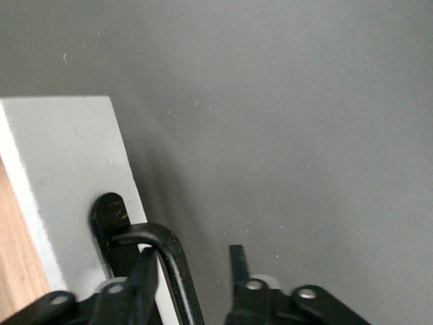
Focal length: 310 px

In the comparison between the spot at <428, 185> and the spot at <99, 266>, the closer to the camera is the spot at <99, 266>.
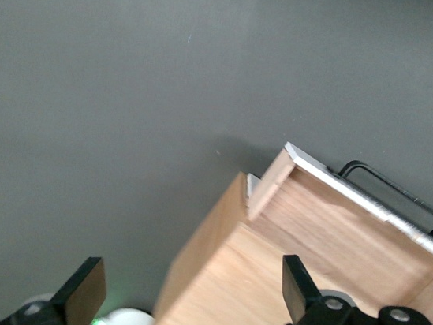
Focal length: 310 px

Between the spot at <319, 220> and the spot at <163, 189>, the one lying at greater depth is the spot at <163, 189>.
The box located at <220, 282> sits 0.404 meters from the camera.
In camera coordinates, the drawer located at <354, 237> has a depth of 0.459 meters.
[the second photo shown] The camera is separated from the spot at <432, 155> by 0.536 meters.
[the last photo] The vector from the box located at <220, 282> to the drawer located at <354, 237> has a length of 0.215 meters.
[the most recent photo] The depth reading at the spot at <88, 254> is 0.666 meters.
